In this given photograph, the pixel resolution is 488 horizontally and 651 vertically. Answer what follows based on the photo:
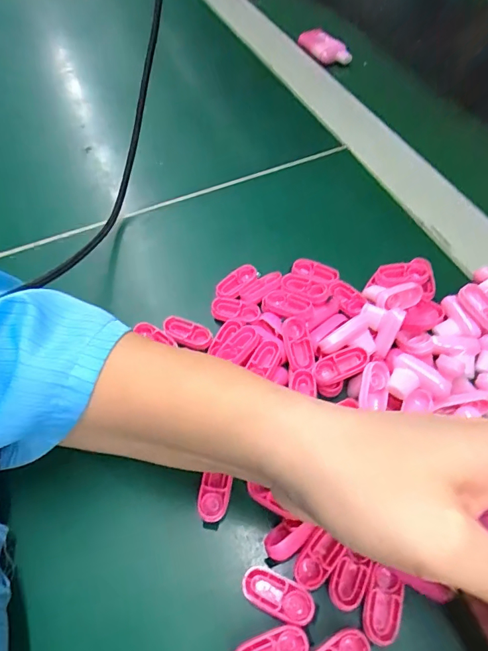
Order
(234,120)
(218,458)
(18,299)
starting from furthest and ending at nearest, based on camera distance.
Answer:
1. (234,120)
2. (18,299)
3. (218,458)

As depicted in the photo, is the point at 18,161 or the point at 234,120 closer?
the point at 234,120

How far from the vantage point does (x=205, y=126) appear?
22.35 inches

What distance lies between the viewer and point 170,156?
572mm

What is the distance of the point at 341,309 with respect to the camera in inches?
11.11

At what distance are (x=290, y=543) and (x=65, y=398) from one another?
126 mm

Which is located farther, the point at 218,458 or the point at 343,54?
the point at 343,54

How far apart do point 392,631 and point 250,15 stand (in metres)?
0.769

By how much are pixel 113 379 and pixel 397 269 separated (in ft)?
0.658

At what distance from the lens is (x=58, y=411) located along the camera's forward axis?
0.185m

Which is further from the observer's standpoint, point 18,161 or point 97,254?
point 18,161

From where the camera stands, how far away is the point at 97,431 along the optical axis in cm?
19.7

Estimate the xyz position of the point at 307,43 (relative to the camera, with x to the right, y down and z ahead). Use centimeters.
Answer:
(7.6, -33.6, 51.2)

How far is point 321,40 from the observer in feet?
1.631

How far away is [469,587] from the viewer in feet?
0.414

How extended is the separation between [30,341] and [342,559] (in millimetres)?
175

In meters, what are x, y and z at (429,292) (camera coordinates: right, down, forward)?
(0.125, -0.022, 0.290)

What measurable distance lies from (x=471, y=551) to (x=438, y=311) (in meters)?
0.183

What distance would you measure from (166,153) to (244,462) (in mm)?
505

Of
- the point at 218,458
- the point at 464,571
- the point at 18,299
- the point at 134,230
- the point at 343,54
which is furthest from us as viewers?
the point at 343,54

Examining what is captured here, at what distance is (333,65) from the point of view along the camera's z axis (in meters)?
0.509

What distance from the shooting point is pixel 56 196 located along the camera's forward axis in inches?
44.30

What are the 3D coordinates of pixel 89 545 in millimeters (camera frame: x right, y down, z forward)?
(-87, 124, 242)
